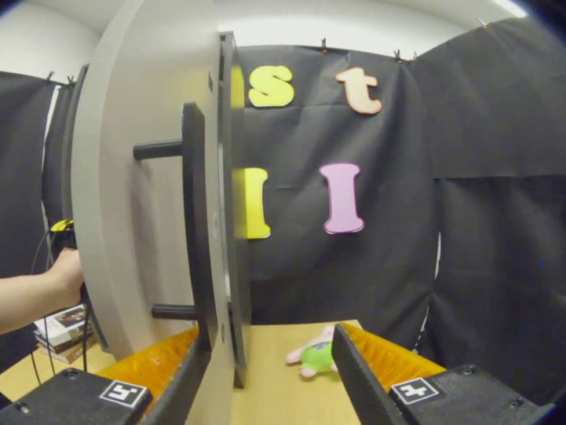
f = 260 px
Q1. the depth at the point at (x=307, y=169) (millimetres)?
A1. I'd estimate 800 mm.

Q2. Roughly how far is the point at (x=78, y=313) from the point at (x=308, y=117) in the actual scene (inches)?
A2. That's roughly 39 in.

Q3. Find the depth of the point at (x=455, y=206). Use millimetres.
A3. It's 726 mm away.

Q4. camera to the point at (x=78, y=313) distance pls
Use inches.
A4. The depth is 18 in.

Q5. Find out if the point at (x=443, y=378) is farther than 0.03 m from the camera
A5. yes

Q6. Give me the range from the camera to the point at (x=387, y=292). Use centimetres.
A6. It's 83 cm away.

